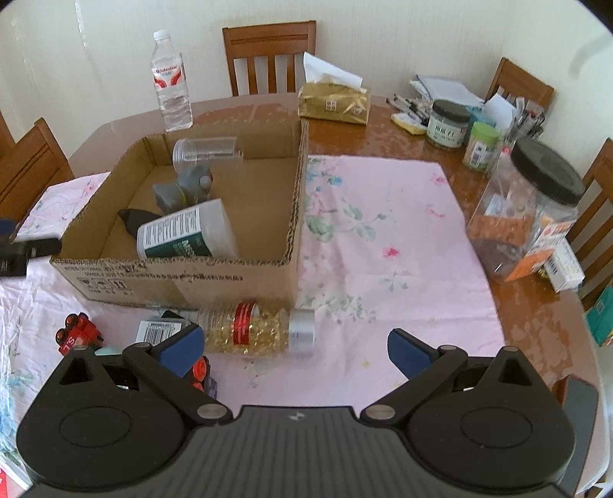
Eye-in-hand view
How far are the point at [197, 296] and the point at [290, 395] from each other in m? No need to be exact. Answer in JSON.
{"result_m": 0.11}
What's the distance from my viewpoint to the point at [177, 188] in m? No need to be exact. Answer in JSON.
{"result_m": 0.29}
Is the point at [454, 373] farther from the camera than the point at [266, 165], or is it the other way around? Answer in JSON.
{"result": "point at [266, 165]"}
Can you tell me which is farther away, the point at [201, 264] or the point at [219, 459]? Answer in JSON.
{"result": "point at [201, 264]"}
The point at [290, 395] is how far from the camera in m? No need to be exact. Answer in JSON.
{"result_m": 0.21}
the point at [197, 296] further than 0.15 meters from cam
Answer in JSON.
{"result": true}
